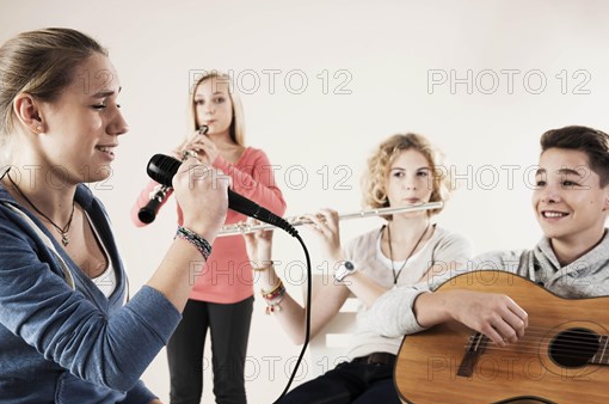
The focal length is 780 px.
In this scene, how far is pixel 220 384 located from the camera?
96.4 inches

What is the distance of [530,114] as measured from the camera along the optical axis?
3252 millimetres

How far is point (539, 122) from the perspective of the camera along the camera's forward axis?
10.6 ft

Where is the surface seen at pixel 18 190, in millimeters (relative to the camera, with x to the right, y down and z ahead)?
(-431, -17, 1172)

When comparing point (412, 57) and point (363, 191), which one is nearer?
point (363, 191)

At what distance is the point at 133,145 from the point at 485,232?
5.20ft

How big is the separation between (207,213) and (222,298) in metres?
1.37

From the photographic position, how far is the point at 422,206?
7.35 feet

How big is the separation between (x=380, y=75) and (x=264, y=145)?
0.59 meters

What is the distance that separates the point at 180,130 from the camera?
3.43 m

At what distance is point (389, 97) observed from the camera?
335cm

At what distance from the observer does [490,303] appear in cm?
160

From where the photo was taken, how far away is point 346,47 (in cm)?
337

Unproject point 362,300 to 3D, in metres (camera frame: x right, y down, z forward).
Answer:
(0.16, 0.27, 2.12)

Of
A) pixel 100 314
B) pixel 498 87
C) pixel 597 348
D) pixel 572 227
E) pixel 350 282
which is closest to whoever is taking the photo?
pixel 100 314

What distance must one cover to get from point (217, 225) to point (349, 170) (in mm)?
2298

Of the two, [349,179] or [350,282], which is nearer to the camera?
[350,282]

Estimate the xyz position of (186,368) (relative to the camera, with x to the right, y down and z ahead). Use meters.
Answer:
(-0.37, 0.53, 2.45)

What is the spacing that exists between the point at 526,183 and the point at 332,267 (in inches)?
54.0

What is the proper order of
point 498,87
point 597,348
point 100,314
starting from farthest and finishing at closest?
point 498,87 > point 597,348 > point 100,314

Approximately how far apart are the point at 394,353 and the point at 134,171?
183cm

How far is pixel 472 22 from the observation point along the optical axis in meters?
3.29

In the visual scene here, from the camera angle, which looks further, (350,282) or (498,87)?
(498,87)
